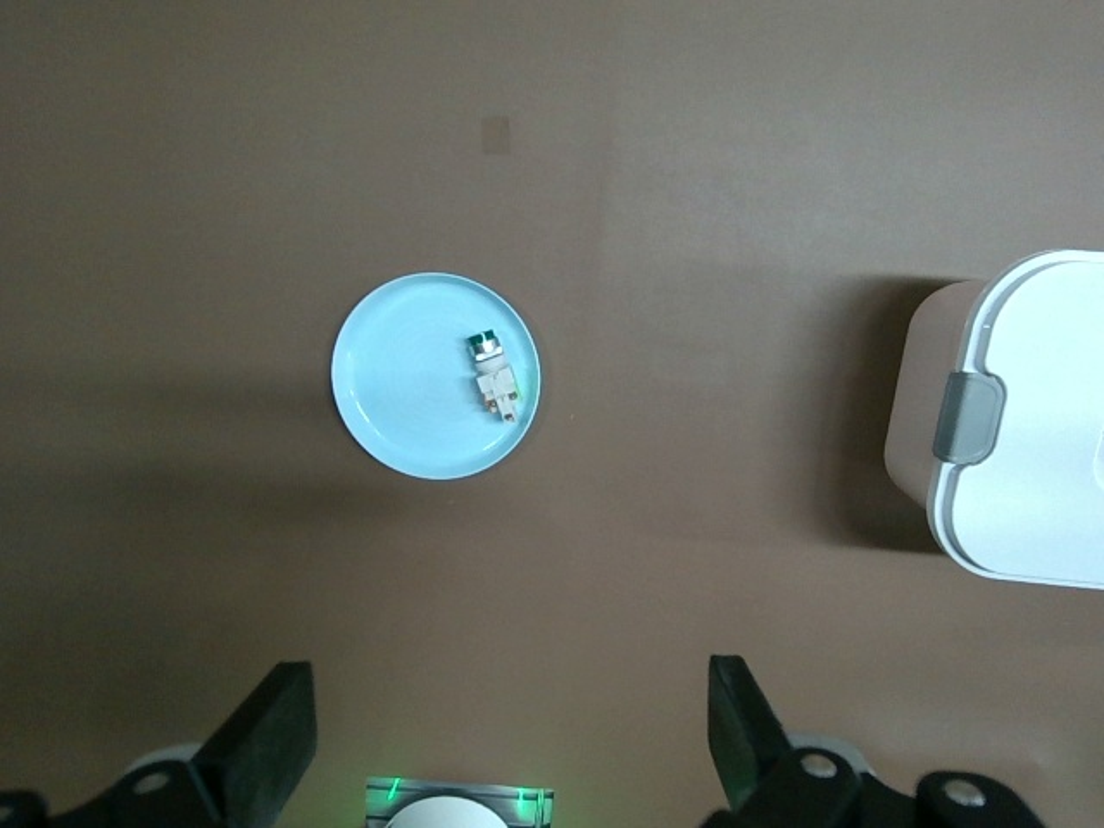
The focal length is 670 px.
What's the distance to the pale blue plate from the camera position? Approximately 61 centimeters.
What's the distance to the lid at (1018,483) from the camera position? Approximately 47 centimeters.
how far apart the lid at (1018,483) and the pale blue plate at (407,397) It comes to 49 centimeters.
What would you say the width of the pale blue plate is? Around 18 centimeters across.
